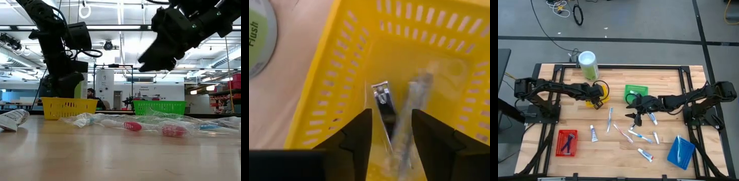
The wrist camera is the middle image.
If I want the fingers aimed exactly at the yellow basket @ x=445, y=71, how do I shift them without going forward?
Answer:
1.8 inches right, then 0.8 inches up
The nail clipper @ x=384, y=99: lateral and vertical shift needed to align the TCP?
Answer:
0.2 inches left, then 0.0 inches up
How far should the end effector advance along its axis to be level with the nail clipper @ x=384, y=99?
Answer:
1.0 inches
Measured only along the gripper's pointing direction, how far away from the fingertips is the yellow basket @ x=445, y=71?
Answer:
1.5 inches
